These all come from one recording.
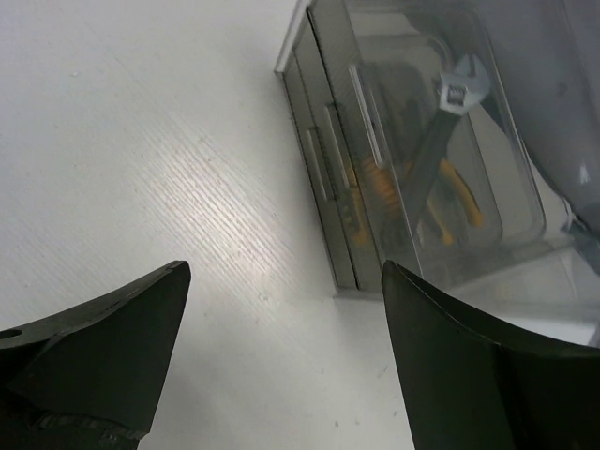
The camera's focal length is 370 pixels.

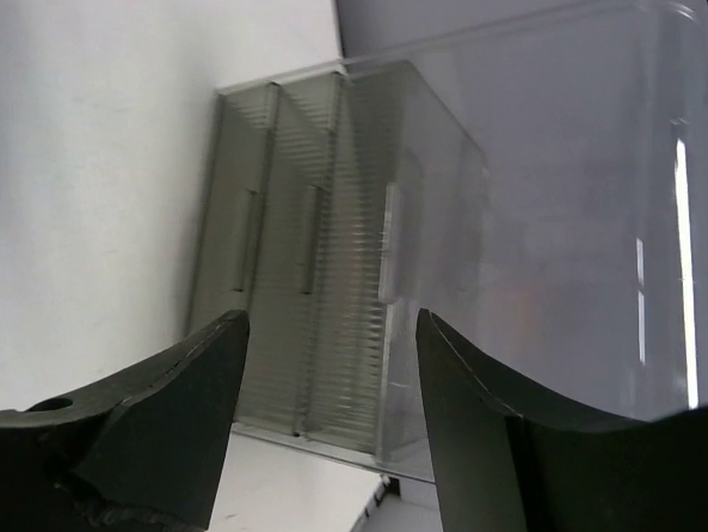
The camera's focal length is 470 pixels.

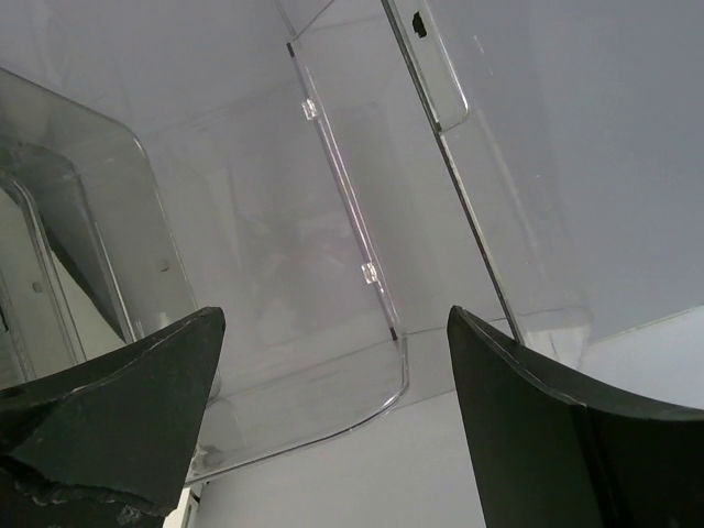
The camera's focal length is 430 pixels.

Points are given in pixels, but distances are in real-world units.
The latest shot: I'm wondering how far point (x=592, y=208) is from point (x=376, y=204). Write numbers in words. nine inches
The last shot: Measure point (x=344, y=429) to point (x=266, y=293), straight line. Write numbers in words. seven inches
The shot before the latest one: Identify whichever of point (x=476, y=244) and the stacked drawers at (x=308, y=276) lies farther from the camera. point (x=476, y=244)
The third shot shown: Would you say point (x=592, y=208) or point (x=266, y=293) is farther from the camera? point (x=592, y=208)
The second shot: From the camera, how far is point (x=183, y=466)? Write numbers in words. four inches
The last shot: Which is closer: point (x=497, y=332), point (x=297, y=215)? point (x=497, y=332)
